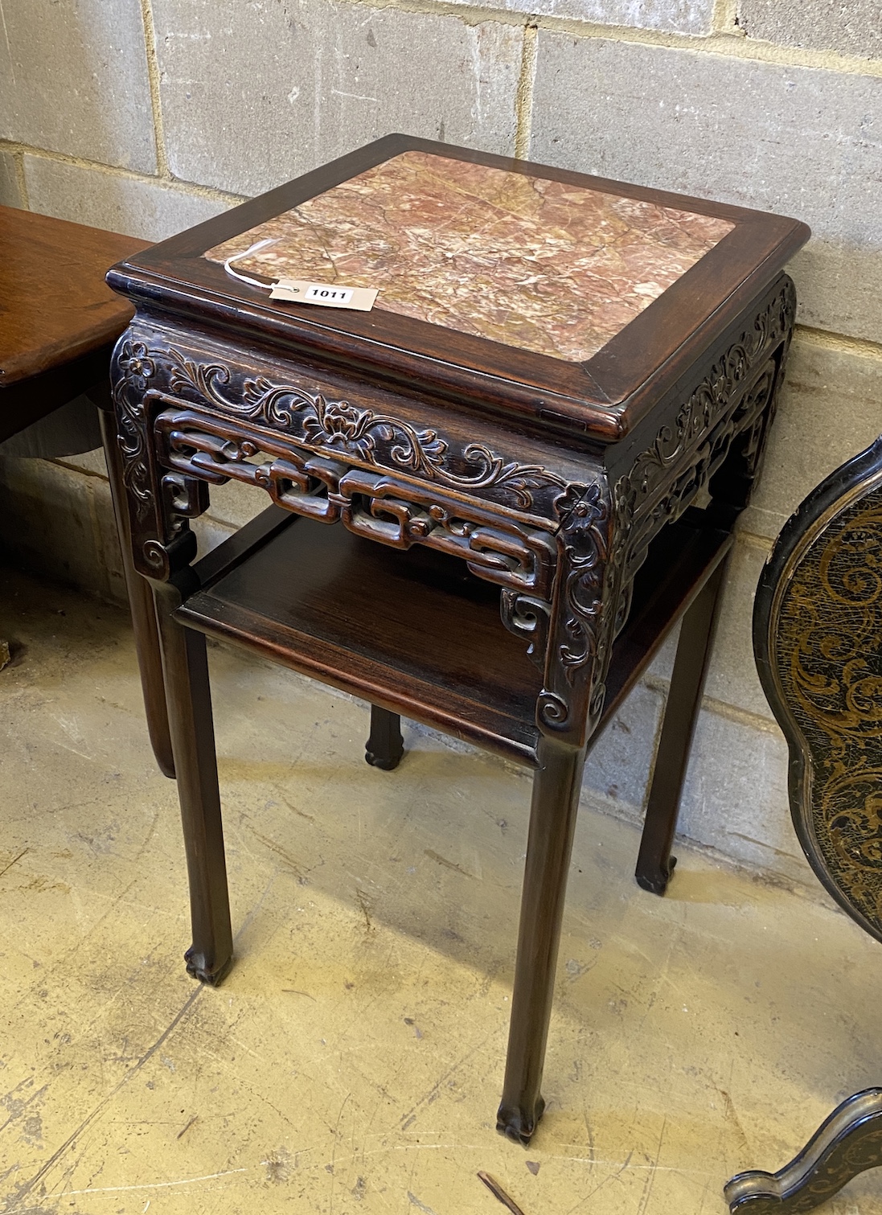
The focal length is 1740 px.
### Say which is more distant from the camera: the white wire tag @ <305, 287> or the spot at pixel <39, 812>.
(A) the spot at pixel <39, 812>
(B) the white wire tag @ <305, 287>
A

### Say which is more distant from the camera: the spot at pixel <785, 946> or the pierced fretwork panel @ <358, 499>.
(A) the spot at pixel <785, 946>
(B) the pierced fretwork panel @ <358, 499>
A

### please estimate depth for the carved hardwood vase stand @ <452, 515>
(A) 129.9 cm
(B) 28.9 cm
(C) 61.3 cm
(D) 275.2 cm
A

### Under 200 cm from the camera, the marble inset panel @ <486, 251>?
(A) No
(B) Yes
B

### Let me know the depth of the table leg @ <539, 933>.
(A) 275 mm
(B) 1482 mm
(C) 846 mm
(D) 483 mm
B

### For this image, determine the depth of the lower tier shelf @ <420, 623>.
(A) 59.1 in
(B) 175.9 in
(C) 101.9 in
A

